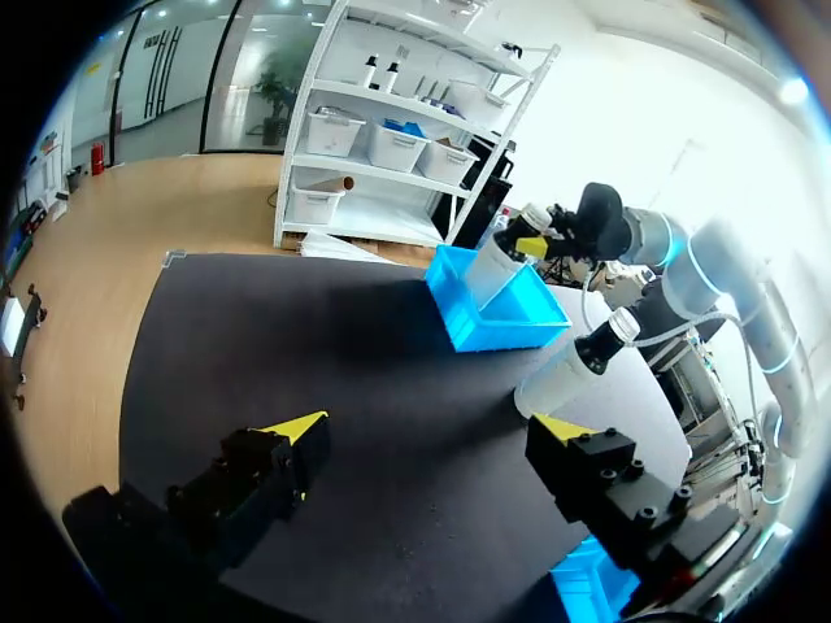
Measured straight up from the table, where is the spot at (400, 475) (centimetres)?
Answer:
Around 0.0 centimeters
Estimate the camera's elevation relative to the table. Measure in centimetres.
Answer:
Around 27.7 centimeters
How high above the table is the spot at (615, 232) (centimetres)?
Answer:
Around 25.5 centimeters
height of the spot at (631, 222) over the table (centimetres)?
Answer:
Around 28.4 centimeters
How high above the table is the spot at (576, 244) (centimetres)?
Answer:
Around 20.4 centimeters
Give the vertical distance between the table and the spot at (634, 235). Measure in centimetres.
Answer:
Around 27.2 centimeters
